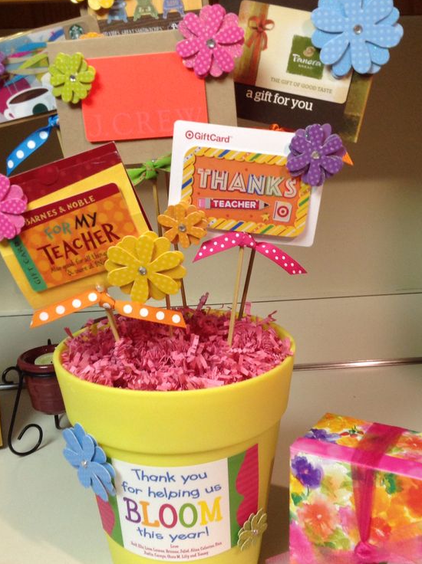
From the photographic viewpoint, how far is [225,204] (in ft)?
2.17

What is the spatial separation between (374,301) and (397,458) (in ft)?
2.18

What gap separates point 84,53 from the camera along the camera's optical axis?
0.65m

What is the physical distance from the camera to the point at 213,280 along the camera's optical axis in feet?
4.04

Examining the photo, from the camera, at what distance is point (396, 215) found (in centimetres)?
122

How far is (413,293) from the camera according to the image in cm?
124

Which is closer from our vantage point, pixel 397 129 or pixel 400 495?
pixel 400 495

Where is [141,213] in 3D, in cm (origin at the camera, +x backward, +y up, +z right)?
(-64, 6, -6)

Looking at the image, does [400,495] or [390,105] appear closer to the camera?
[400,495]

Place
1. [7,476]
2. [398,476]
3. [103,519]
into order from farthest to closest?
[7,476] > [103,519] > [398,476]

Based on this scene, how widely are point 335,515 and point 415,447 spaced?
97mm

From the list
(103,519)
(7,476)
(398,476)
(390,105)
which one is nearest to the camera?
(398,476)

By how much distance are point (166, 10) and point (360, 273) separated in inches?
27.1

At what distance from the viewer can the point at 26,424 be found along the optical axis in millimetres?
1044

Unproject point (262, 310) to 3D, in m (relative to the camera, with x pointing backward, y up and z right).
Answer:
(-1.22, -0.05, 0.09)

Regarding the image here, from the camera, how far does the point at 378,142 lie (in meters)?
1.18

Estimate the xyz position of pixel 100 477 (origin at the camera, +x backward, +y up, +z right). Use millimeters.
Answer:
(-637, -181, -102)

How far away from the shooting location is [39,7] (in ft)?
3.53

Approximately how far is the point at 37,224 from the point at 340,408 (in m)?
0.59

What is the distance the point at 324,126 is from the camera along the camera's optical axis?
629mm

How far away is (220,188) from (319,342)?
633 mm

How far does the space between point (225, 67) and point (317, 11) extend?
0.10 meters

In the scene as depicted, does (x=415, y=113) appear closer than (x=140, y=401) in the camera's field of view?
No
